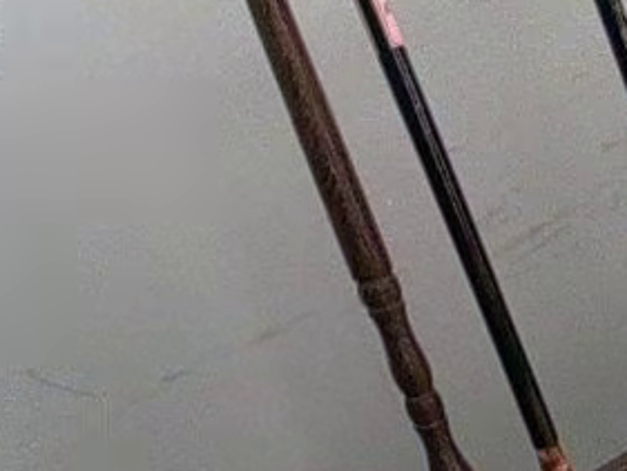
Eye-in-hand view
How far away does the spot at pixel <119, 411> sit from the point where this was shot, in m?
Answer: 0.38
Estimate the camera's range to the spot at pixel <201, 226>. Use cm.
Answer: 39
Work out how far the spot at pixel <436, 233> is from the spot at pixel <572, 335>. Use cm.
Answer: 9
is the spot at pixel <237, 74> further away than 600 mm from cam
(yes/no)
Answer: No
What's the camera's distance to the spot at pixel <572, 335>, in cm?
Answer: 44
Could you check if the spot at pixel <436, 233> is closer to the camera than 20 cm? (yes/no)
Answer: No
